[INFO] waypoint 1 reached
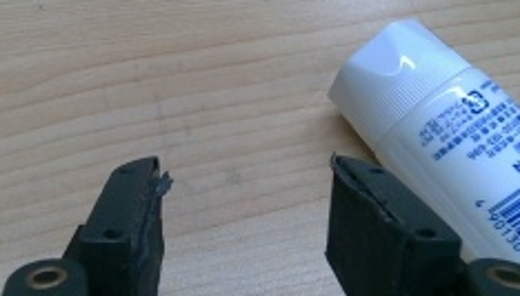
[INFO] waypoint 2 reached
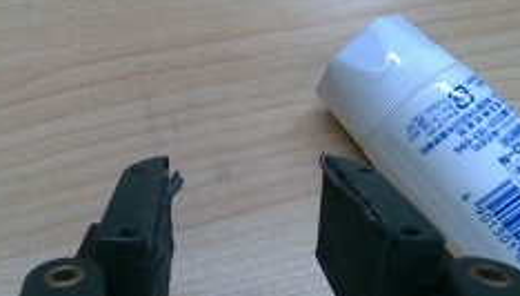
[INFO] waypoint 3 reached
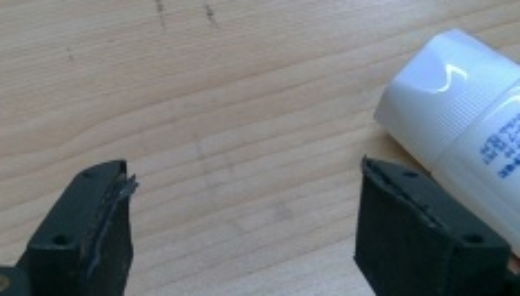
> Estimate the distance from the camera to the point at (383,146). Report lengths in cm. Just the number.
17.7
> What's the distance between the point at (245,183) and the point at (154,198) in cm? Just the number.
3.2
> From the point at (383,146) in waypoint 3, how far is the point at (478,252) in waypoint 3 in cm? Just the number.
10.6
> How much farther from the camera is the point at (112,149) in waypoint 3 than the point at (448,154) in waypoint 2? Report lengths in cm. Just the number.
3.3
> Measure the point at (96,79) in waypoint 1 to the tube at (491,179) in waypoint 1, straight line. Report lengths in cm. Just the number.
13.7
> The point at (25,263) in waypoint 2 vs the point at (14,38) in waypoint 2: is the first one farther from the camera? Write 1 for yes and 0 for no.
0
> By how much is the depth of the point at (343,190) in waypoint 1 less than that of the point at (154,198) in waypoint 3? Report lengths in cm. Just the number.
6.9
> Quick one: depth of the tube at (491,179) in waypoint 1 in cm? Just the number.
13.9
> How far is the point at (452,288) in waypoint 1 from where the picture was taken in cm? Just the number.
7.7
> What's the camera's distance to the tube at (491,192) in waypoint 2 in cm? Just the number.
13.9
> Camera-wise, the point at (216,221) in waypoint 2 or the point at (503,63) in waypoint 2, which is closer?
point at (216,221) in waypoint 2
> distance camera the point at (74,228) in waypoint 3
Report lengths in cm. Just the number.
7.4
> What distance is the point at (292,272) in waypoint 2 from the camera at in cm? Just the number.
15.0
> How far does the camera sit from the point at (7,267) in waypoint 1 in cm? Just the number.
13.9
